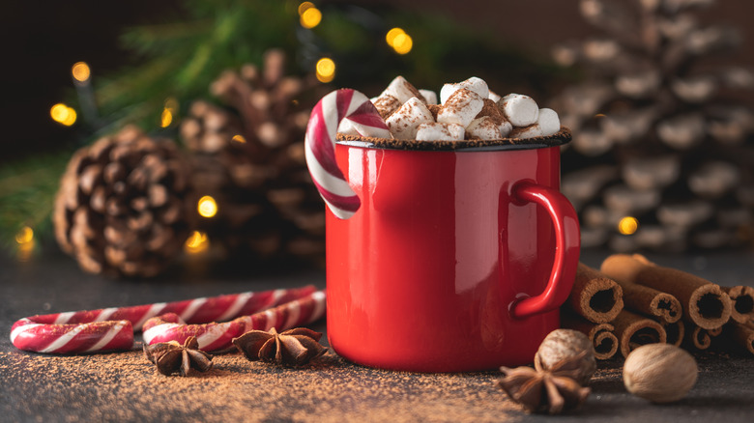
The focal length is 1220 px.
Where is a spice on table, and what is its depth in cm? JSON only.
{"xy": [281, 346], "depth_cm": 42.4}
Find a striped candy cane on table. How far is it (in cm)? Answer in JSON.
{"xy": [132, 318], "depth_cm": 47.2}
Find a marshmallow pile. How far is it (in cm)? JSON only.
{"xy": [458, 113], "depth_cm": 40.6}
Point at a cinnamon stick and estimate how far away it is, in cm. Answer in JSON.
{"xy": [677, 285], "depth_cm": 43.7}
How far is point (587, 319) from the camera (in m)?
0.431
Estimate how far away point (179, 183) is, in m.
0.577
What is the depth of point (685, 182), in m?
0.624
